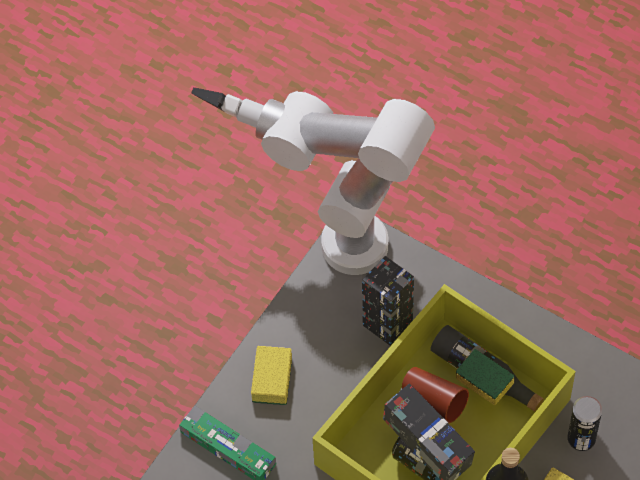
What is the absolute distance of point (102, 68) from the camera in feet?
16.513

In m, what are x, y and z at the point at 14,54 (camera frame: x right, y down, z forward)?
(-0.750, -0.455, 5.061)

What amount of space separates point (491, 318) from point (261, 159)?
119.2cm

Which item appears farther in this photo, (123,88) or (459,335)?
(123,88)

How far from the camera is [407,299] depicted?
12.685 ft

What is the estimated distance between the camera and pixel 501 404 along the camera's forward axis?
388.3 cm

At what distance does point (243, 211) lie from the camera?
4820 mm

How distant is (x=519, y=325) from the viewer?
3.969 m

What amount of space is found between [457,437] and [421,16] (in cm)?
167.6

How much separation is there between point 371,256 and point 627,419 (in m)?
0.584

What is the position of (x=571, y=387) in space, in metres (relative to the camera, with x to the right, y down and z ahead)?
(0.468, 0.274, 3.834)

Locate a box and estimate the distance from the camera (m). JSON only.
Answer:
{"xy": [227, 444], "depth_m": 3.821}

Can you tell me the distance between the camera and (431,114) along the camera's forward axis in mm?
4941

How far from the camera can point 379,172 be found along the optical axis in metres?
3.664

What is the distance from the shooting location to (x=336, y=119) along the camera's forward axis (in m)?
3.717

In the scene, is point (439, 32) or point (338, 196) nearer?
point (338, 196)

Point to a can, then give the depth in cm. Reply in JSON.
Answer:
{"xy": [584, 423], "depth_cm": 372.6}

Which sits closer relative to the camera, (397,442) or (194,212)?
(397,442)

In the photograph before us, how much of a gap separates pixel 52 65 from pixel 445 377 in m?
1.594
